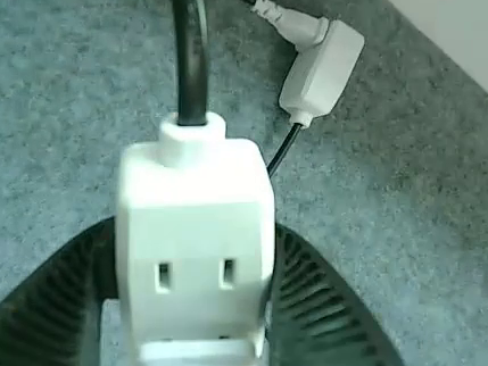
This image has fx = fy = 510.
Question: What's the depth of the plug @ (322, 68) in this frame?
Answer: ~9.9 in.

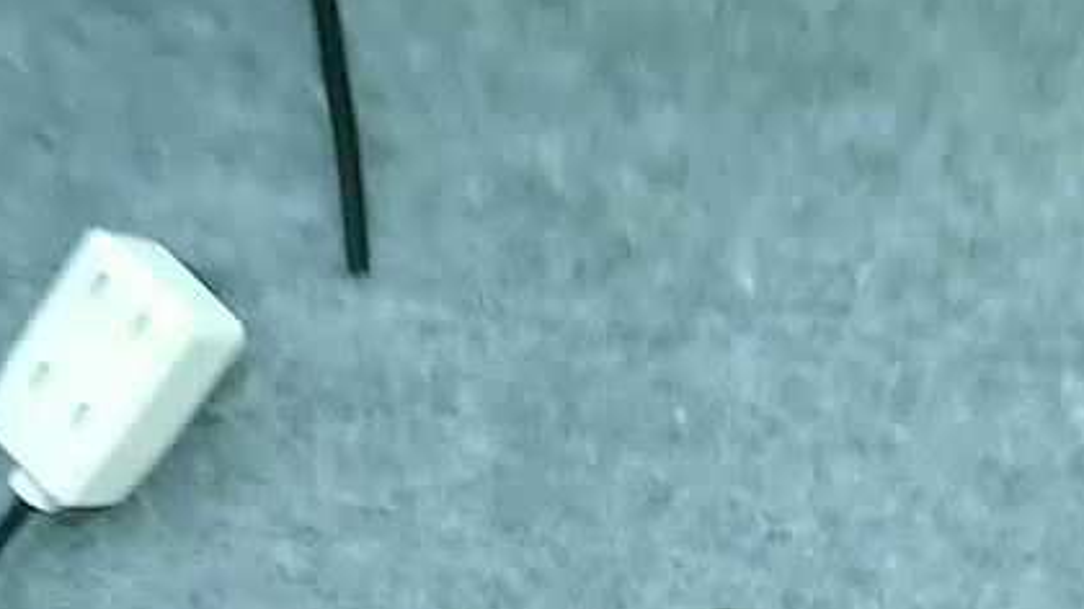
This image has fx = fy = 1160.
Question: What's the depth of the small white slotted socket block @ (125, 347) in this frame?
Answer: ~8.7 in.

